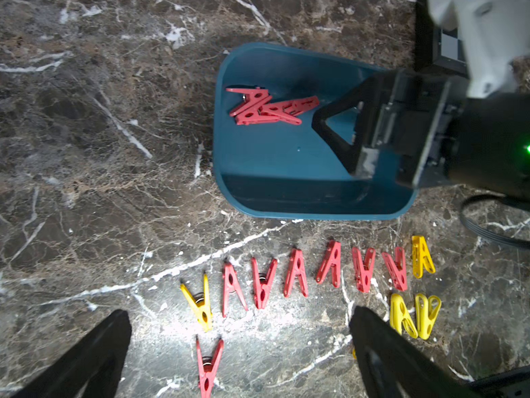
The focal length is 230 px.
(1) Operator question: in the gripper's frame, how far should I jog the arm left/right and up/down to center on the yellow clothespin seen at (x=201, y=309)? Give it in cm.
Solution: 4.0 cm left / 13.6 cm down
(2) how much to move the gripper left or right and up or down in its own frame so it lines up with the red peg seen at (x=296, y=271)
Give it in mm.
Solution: 72 mm right / 124 mm down
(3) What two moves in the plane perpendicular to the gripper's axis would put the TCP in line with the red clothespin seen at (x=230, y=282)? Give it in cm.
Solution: 0.8 cm left / 12.2 cm down
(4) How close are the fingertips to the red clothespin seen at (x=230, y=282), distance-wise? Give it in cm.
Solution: 17.6 cm
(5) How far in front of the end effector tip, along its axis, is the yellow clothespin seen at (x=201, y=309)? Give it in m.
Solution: 0.105 m
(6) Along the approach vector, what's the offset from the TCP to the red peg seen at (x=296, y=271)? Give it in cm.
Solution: 14.5 cm
